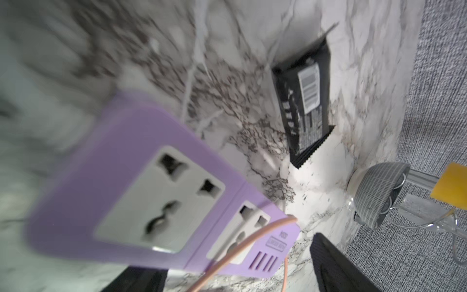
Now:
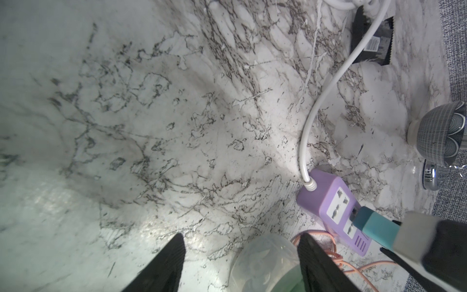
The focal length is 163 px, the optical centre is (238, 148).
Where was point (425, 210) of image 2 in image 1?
[351, 236]
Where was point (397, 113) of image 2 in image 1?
[341, 166]
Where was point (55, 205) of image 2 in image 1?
out of view
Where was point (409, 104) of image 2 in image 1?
[357, 154]
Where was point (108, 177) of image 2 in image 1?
out of view
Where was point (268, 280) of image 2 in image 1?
out of view
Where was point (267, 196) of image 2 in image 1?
out of view
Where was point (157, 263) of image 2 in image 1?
on the gripper
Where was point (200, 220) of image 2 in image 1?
out of view
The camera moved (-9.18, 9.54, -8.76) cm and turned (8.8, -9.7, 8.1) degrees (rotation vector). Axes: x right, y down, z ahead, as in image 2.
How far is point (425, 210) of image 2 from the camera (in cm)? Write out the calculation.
Same point in image 1: (351, 236)
Lens distortion: small, but non-square pixels can throw off triangulation
Depth by eye ≈ 48.3 cm
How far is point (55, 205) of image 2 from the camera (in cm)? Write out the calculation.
Same point in image 1: out of view, so can't triangulate
Depth by eye ≈ 9.2 cm
